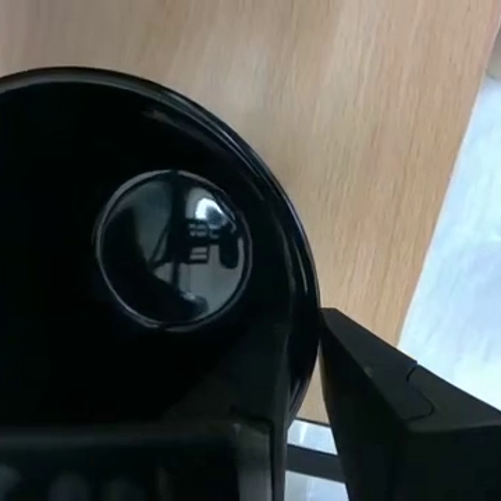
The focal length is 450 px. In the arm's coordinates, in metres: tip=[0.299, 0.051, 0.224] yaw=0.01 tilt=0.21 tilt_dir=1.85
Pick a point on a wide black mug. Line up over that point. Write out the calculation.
Wide black mug: pixel (78, 265)
Where the gripper would land: (306, 260)
Gap right in the picture ≈ -0.087 m
Gap up in the picture ≈ 0.004 m
Picture right, in the arm's axes = (cos(yaw), sin(yaw)) = (cos(0.01), sin(0.01)) = (1.000, 0.010)
Picture up, in the arm's axes = (-sin(yaw), cos(yaw)) = (-0.010, 1.000)
Move = gap right * picture right + gap up * picture up = -0.087 * (1.000, 0.010) + 0.004 * (-0.010, 1.000) = (-0.087, 0.003) m
Goal = tip + move = (0.299, 0.051) + (-0.087, 0.003) = (0.212, 0.054) m
Length of the move = sqrt((-0.087)^2 + 0.003^2) = 0.087 m
Lined up to begin with (within 0.02 m)? 0.087 >= 0.02, so no
